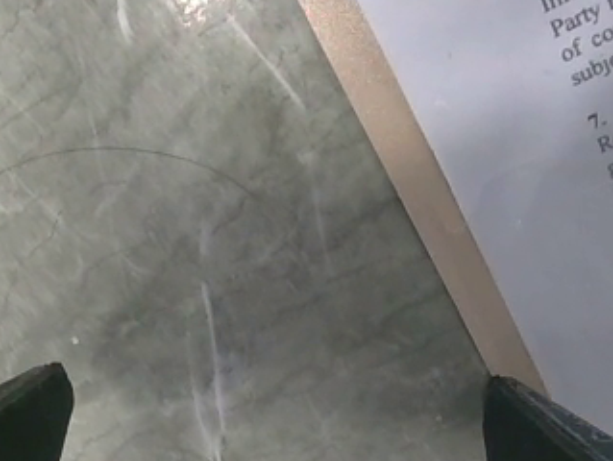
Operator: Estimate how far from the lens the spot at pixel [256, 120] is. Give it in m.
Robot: Estimated at 0.140 meters.
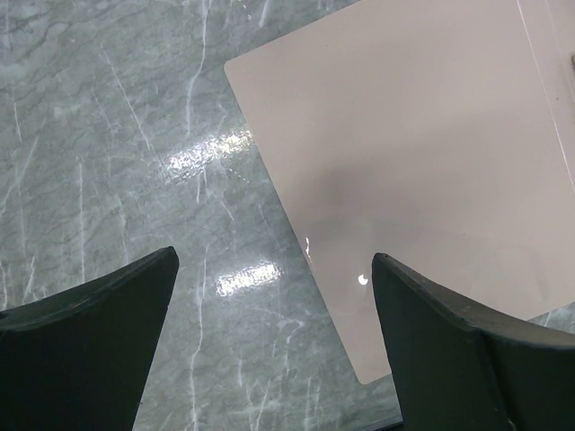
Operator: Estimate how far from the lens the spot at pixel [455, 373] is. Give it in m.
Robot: Estimated at 0.076 meters.
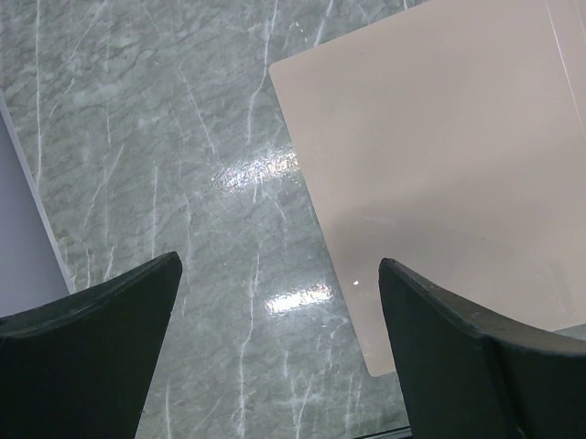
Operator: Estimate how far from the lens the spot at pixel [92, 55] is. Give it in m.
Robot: Estimated at 0.343 meters.
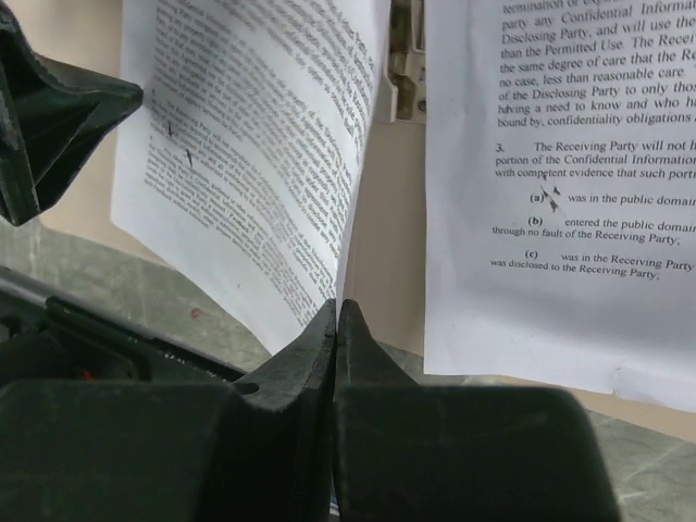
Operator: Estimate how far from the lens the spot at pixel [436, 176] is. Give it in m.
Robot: Estimated at 0.167 meters.
